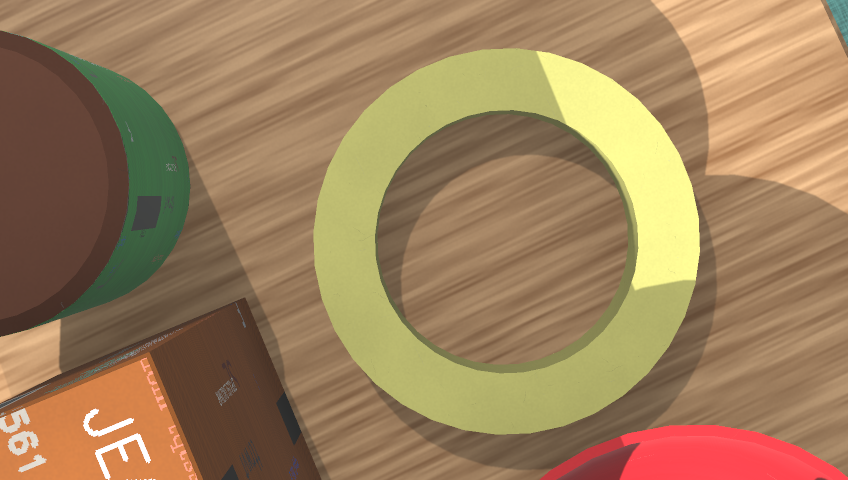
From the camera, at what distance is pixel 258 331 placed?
493 mm

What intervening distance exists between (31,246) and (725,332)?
0.710ft

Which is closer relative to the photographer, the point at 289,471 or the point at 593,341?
the point at 289,471

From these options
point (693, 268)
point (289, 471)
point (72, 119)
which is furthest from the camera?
point (693, 268)

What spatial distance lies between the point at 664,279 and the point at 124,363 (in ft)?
0.647

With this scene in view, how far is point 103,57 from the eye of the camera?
0.495 metres

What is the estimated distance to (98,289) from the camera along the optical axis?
16.11 inches

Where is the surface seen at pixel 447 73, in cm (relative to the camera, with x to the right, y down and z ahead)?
(0.7, -4.8, 47.1)

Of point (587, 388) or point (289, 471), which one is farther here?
point (587, 388)

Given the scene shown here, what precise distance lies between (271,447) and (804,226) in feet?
0.589

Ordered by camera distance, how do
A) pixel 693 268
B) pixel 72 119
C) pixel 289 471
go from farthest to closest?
1. pixel 693 268
2. pixel 289 471
3. pixel 72 119

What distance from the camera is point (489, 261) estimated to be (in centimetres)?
49.7

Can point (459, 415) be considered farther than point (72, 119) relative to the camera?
Yes

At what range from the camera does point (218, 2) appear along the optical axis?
49.5cm

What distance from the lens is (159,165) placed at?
43.7cm

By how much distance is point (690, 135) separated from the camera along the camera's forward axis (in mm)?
496

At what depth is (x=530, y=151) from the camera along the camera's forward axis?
1.627 feet

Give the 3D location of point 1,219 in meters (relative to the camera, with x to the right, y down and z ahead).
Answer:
(-0.100, -0.005, 0.387)

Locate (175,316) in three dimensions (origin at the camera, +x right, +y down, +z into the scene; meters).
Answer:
(-0.075, 0.023, 0.498)

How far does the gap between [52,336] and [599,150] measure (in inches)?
6.86

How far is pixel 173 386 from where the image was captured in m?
0.333

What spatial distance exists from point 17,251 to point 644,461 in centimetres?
19.2

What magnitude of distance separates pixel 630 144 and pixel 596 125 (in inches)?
0.44
